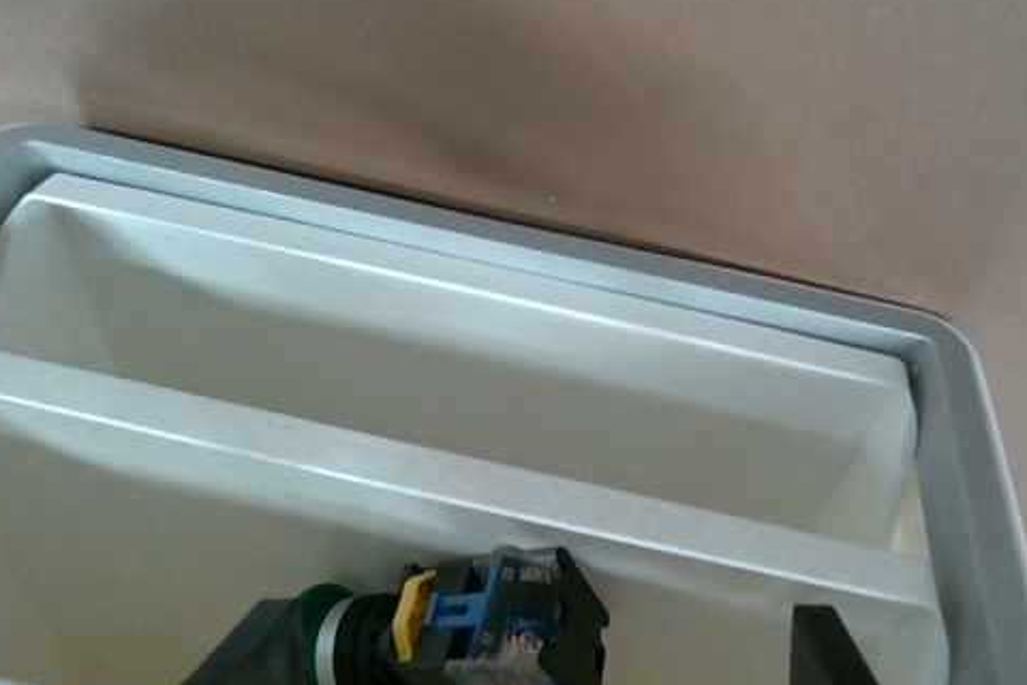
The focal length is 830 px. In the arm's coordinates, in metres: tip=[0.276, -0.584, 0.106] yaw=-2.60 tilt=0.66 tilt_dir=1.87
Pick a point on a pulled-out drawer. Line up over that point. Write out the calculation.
Pulled-out drawer: at (548, 268)
Going straight down, the gripper lands at: (547, 650)
Error right in the image: about -0.022 m
Error up in the image: about 0.016 m
Image right, in the arm's axes = (cos(yaw), sin(yaw)) = (cos(-2.60), sin(-2.60)) = (-0.857, -0.516)
Image up, in the arm's axes = (-sin(yaw), cos(yaw)) = (0.516, -0.857)
Move = error right * image right + error up * image up = -0.022 * (-0.857, -0.516) + 0.016 * (0.516, -0.857) = (0.027, -0.002) m
Goal = tip + move = (0.276, -0.584) + (0.027, -0.002) = (0.303, -0.586) m
Length of the move = sqrt(0.027^2 + (-0.002)^2) = 0.027 m
Already lined up (within 0.02 m)? 0.027 >= 0.02, so no
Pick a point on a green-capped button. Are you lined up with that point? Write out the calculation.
Green-capped button: at (471, 638)
Going straight down, the gripper lands at: (547, 650)
Error right in the image: about -0.022 m
Error up in the image: about -0.021 m
Image right, in the arm's axes = (cos(yaw), sin(yaw)) = (cos(-2.60), sin(-2.60)) = (-0.857, -0.516)
Image up, in the arm's axes = (-sin(yaw), cos(yaw)) = (0.516, -0.857)
Move = error right * image right + error up * image up = -0.022 * (-0.857, -0.516) + (-0.021) * (0.516, -0.857) = (0.008, 0.029) m
Goal = tip + move = (0.276, -0.584) + (0.008, 0.029) = (0.284, -0.555) m
Length of the move = sqrt(0.008^2 + 0.029^2) = 0.030 m
Lined up (within 0.02 m)? 0.030 >= 0.02, so no
